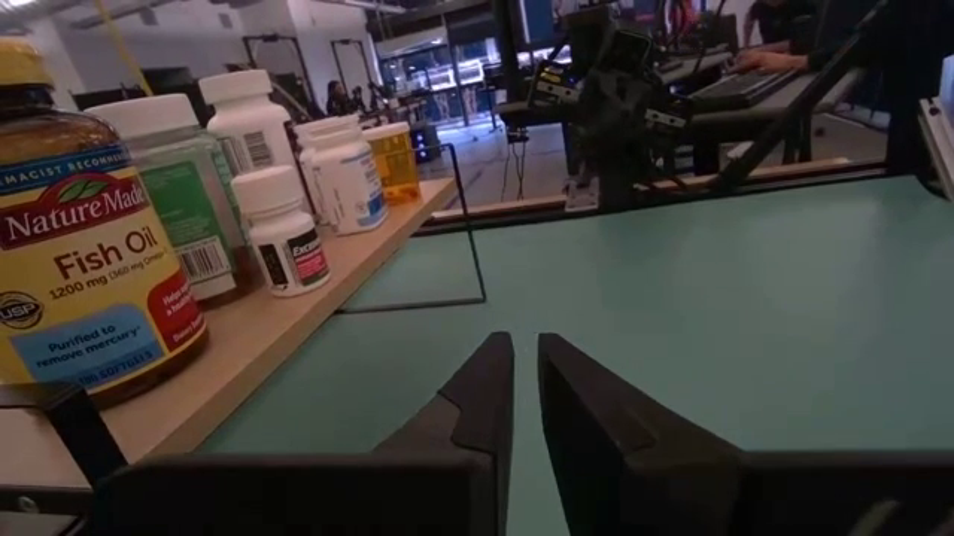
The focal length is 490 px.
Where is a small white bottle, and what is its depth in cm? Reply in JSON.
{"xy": [283, 231], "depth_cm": 25.9}
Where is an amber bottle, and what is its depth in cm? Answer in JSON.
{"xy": [82, 268], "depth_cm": 17.2}
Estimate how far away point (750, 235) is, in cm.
56.4
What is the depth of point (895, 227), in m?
0.510
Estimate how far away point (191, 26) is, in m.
4.549
